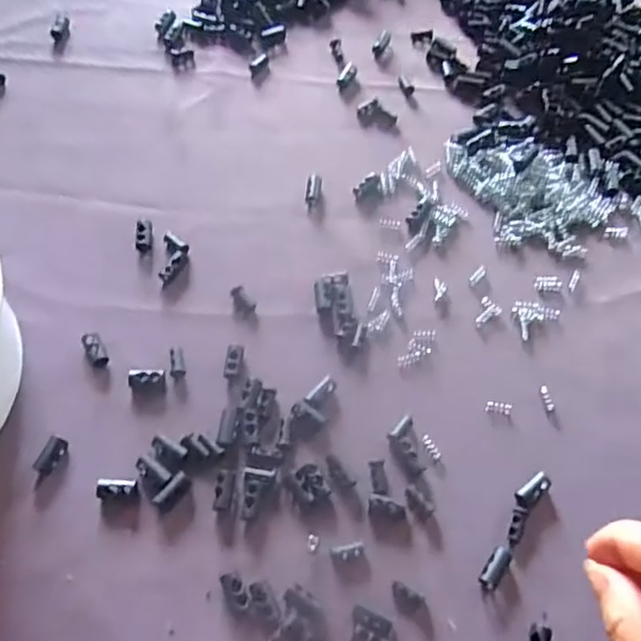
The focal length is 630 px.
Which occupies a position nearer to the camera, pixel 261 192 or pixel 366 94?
pixel 261 192

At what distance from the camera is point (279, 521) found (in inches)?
11.91

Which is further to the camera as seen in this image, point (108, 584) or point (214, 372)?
point (214, 372)

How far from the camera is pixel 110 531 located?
11.66 inches

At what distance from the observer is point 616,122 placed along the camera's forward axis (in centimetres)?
42.8

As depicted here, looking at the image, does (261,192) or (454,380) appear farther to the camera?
(261,192)

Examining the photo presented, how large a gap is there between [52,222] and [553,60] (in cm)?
35.4

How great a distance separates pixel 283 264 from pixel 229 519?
0.487 feet

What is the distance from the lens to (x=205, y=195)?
1.287 feet

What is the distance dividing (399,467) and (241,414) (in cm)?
8.5

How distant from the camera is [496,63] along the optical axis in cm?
44.6

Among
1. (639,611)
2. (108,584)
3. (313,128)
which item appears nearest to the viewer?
(639,611)

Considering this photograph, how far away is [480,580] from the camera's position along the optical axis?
0.962 ft

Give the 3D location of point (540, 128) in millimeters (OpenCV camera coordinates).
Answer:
(149, -130, 425)

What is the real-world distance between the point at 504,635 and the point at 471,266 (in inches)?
7.82

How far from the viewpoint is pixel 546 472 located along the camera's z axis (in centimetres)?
31.9

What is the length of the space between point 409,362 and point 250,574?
0.444 feet

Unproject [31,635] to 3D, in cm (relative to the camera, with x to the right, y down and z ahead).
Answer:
(-12.5, 13.7, 27.3)

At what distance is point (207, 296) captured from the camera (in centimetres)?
36.0

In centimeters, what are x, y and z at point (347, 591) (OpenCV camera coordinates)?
(1.2, 12.5, 28.9)

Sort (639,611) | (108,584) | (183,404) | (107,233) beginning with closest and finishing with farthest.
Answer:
(639,611) < (108,584) < (183,404) < (107,233)

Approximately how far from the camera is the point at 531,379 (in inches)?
13.55

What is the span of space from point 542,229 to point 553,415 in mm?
120
